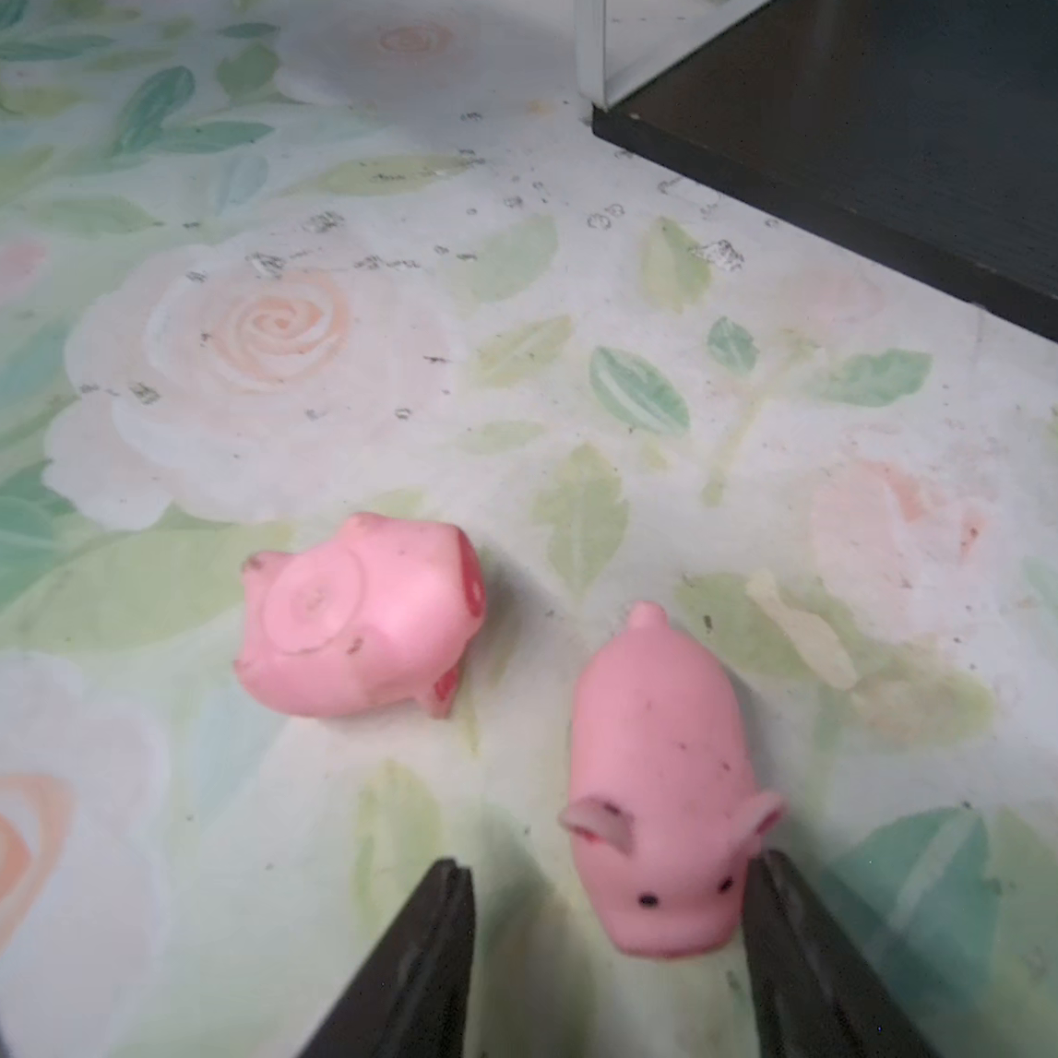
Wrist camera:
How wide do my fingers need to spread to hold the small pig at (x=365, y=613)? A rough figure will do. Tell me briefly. I'd put it at 0.04 m.
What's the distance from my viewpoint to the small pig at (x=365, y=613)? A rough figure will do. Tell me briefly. Roughly 0.10 m.
